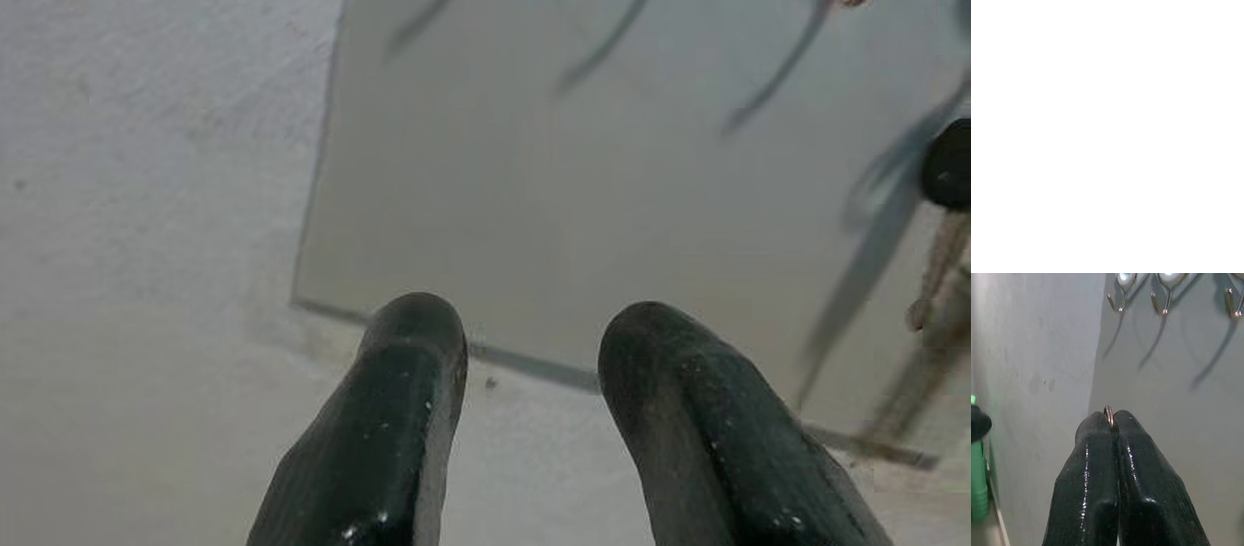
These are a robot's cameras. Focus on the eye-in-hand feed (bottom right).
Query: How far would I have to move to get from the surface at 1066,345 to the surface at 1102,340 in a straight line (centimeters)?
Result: About 10.6 cm.
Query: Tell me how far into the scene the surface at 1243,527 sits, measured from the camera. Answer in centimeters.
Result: About 16.2 cm.
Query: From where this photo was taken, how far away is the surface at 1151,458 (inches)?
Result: About 2.7 in.
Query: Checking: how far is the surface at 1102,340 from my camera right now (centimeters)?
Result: About 29.1 cm.
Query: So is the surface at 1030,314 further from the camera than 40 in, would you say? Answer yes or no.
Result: No.
